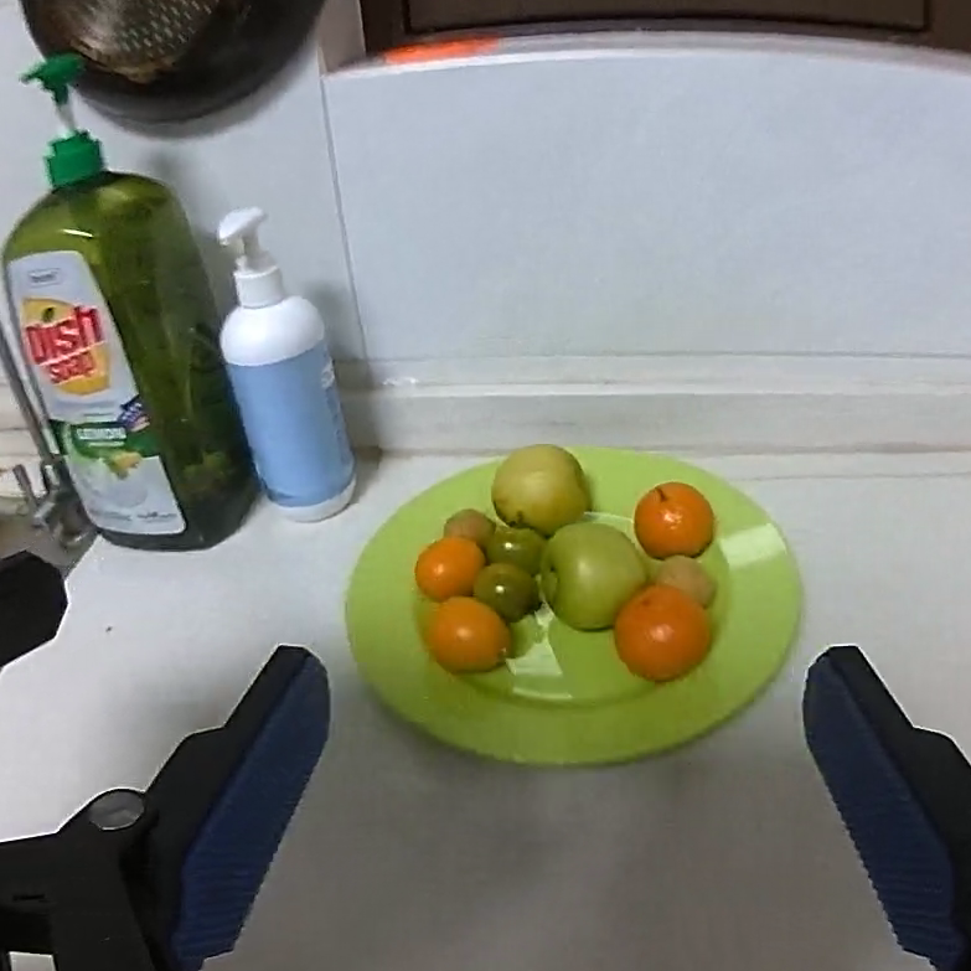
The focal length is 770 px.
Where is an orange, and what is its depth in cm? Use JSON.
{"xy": [662, 634], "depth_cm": 31.3}
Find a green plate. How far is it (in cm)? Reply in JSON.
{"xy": [566, 702], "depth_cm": 32.1}
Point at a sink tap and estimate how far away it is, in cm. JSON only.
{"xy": [56, 506], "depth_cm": 44.1}
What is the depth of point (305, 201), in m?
0.43
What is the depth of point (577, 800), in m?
0.28
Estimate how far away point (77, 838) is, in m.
0.07
